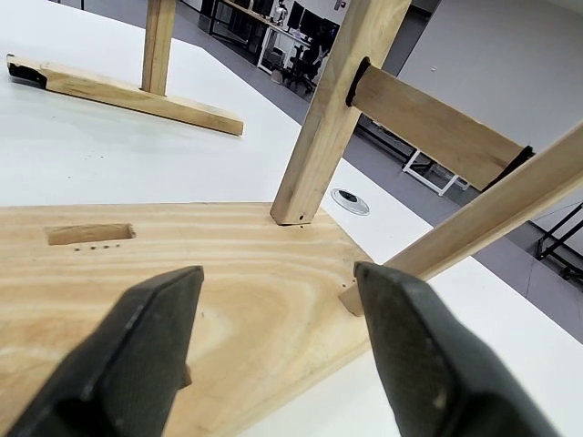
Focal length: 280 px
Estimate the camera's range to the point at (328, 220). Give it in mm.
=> 272
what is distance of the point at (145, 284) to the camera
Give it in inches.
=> 2.9
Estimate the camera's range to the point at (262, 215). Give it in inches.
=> 9.4
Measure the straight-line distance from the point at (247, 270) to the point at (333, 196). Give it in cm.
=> 21.8
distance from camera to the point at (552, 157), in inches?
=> 4.5
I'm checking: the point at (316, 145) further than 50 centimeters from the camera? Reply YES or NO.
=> NO
